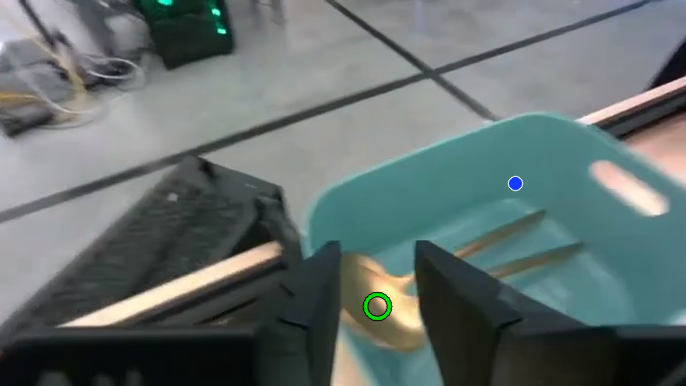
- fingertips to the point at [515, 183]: 21cm
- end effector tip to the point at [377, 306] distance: 4cm
